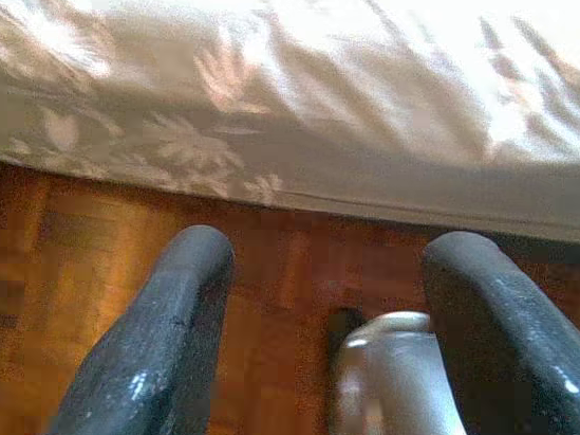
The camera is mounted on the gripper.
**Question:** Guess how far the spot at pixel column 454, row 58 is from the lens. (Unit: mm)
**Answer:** 269 mm.

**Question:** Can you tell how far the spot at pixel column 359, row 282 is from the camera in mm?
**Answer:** 689 mm.

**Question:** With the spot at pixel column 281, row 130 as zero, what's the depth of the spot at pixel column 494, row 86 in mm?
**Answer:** -46 mm.

